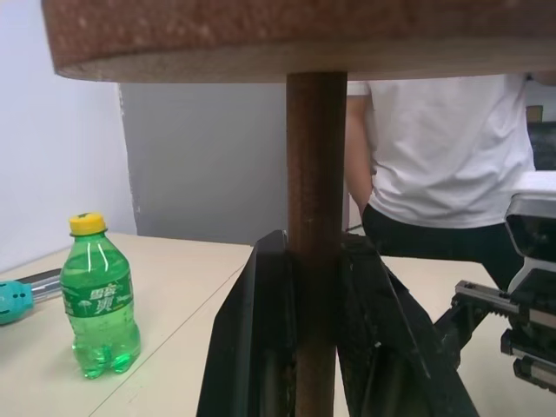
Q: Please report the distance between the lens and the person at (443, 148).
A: 70.7 centimeters
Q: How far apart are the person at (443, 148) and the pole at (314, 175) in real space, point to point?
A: 72.6 centimeters
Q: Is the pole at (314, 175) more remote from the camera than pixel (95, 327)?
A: no
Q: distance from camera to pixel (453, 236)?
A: 74.5 centimeters
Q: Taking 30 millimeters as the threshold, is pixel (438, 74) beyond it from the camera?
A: yes
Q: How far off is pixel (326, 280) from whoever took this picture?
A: 7.9 centimeters
